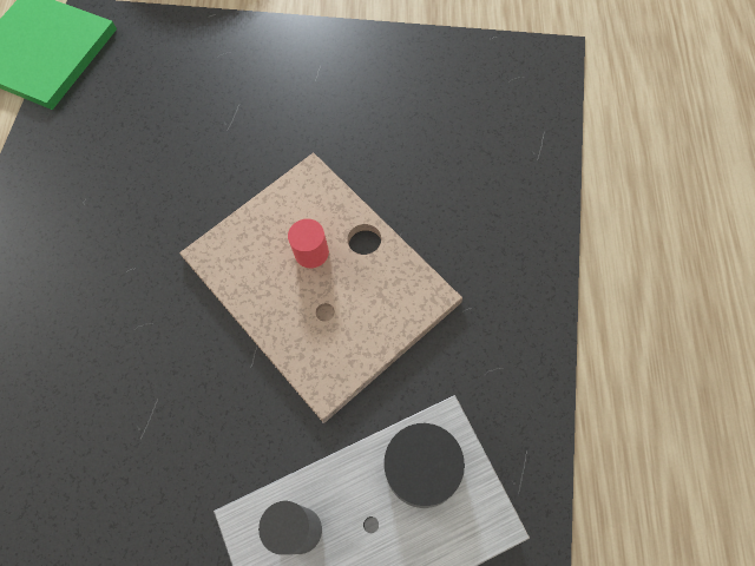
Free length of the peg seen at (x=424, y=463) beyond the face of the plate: 1.6 centimeters
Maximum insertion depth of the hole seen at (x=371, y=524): 1.0 centimeters
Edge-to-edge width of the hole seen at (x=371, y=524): 0.7 centimeters
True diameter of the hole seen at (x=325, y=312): 1.1 centimeters
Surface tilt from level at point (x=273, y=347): 0°
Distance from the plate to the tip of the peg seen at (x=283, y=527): 4.2 centimeters
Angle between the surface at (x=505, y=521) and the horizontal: 0°
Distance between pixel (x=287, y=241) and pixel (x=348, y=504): 15.4 centimeters
